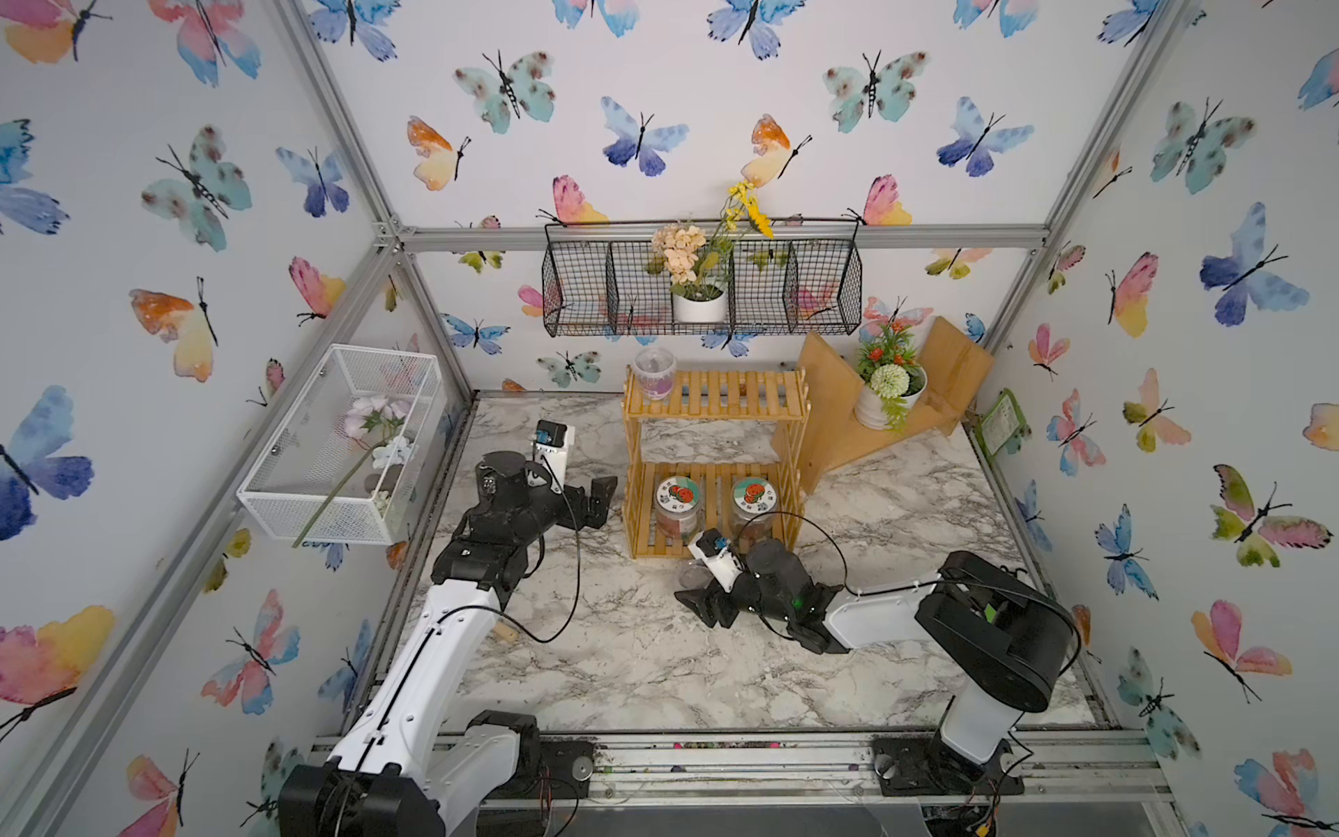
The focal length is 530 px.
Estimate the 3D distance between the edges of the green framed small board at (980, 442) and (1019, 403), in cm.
12.0
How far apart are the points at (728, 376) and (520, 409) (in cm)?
57.1
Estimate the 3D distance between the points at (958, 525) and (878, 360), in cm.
35.8
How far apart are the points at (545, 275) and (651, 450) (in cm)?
41.5
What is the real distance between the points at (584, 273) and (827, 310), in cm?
50.4
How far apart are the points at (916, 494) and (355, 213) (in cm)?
114.1
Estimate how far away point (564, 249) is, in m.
0.951
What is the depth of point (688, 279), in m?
0.851
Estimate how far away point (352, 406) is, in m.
0.726
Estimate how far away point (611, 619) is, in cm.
89.9
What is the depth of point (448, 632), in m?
0.490
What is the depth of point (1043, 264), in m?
0.982
